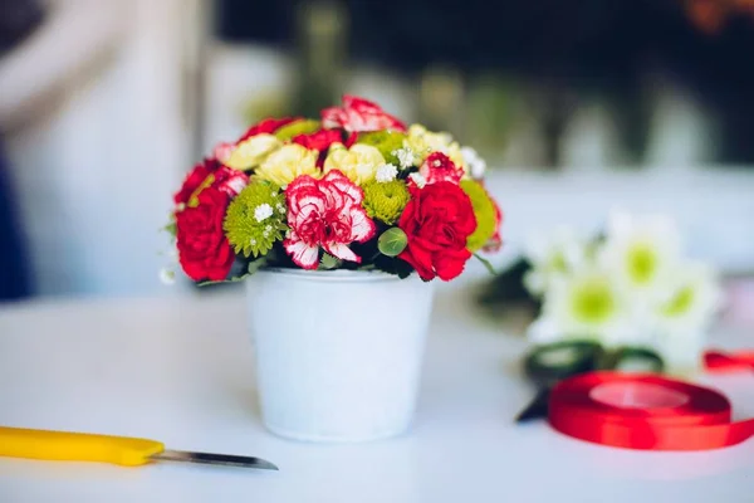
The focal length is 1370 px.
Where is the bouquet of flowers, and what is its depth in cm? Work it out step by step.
Position in the image: (334, 199)
Edge pixels: (174, 209), (488, 194)
Apparent span = sqrt((488 - 174)^2 + (209 - 194)^2) = 314 px
True span: about 19.1 cm
Depth = focal length * true span / apparent span = 1370 * 19.1 / 314 = 83.3 cm
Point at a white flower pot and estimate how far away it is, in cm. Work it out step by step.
Position in the image: (338, 351)
Edge pixels: (249, 311), (417, 387)
Apparent span = sqrt((417 - 249)^2 + (387 - 311)^2) = 184 px
True span: about 11.7 cm
Depth = focal length * true span / apparent span = 1370 * 11.7 / 184 = 87.1 cm
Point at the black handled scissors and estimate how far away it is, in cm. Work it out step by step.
Position in the image: (574, 365)
Edge pixels: (532, 380), (652, 351)
Apparent span = sqrt((652 - 532)^2 + (380 - 351)^2) = 123 px
True span: about 9.4 cm
Depth = focal length * true span / apparent span = 1370 * 9.4 / 123 = 104.7 cm
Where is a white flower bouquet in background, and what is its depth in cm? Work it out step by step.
Position in the image: (622, 291)
Edge pixels: (532, 268), (715, 311)
Apparent span = sqrt((715 - 532)^2 + (311 - 268)^2) = 188 px
True span: about 14.6 cm
Depth = focal length * true span / apparent span = 1370 * 14.6 / 188 = 106.4 cm
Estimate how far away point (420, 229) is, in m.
0.814
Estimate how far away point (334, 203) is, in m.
0.812
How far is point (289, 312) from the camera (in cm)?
85.9
